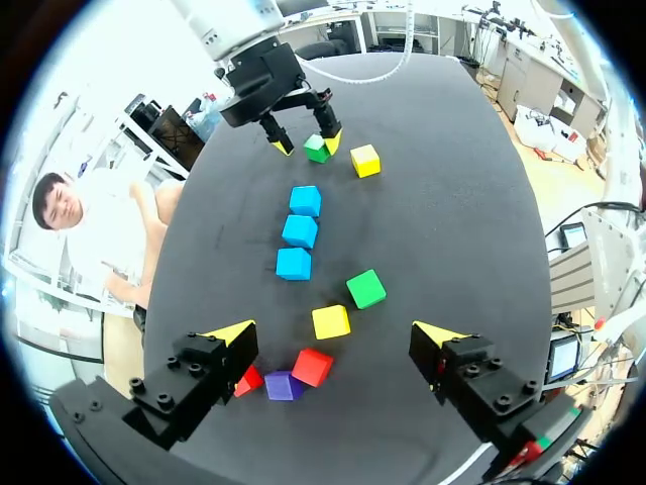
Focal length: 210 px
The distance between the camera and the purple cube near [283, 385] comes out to 18.4 cm.
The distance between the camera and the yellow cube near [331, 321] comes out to 19.8 cm.
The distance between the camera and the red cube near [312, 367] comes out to 18.5 cm.
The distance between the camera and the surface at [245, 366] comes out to 8.9 cm.
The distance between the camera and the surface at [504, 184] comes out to 22.9 cm.
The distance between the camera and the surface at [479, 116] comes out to 27.9 cm.
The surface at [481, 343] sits 6.2 cm from the camera.
